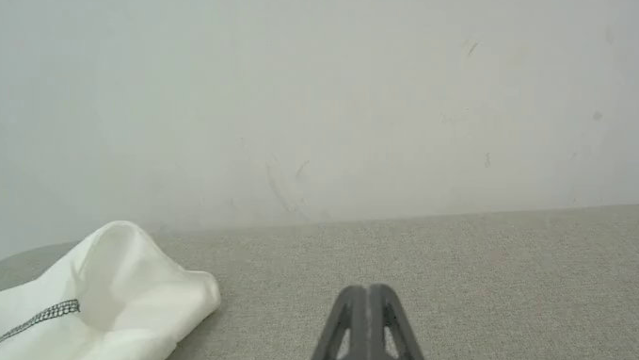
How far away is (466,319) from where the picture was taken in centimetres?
28.6

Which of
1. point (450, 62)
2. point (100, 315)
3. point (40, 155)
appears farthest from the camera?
point (40, 155)

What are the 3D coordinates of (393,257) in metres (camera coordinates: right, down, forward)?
(0.059, 0.063, 0.369)

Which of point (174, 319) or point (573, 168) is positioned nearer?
point (174, 319)

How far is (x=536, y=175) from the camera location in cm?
56.3

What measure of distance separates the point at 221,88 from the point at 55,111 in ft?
0.630

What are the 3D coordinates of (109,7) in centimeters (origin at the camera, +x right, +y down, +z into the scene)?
(-20.8, -17.1, 51.5)

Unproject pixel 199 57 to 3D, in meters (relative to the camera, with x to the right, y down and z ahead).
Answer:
(-0.125, -0.128, 0.531)

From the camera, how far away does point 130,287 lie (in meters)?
0.303

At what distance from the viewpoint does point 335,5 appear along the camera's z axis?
49.4 centimetres

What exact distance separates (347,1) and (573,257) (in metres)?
0.328

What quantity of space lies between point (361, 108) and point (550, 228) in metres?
0.250

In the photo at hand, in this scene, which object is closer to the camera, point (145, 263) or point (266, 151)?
point (145, 263)

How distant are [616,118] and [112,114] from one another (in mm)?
583

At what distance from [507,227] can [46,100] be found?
513 millimetres

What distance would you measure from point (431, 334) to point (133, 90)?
0.433 metres

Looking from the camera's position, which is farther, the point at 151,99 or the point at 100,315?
the point at 151,99

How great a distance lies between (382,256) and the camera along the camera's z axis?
37.5 centimetres

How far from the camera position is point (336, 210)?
609 millimetres

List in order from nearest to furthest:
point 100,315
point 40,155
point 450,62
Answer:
1. point 100,315
2. point 450,62
3. point 40,155

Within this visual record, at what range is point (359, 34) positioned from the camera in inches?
19.86

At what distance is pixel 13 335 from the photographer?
10.72 inches

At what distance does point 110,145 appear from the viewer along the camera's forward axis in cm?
59.0
